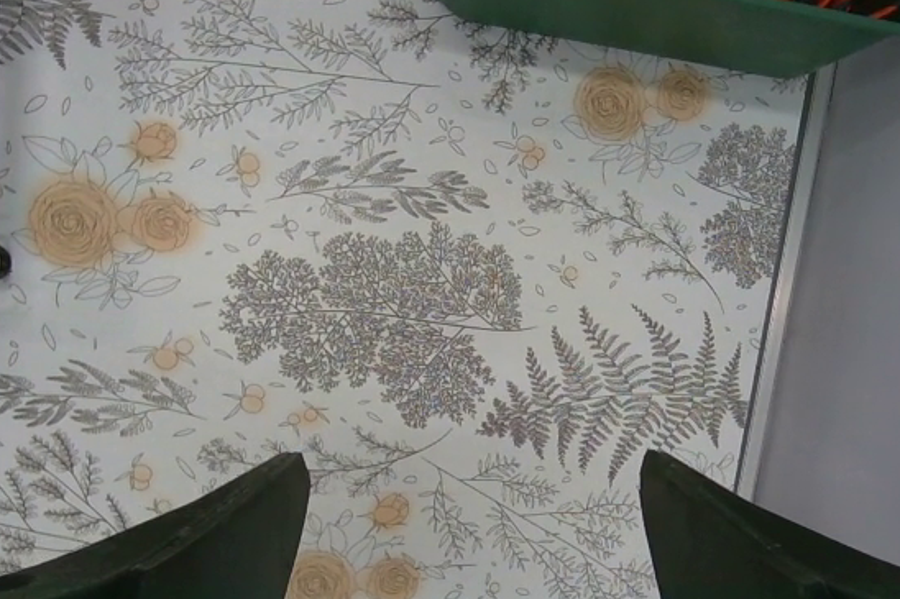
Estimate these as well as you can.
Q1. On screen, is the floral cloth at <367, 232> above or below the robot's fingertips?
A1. Above

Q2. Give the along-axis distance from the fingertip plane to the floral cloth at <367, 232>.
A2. 19.2 centimeters

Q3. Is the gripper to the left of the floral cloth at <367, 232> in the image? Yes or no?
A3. No

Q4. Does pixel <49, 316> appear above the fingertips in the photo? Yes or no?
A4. Yes

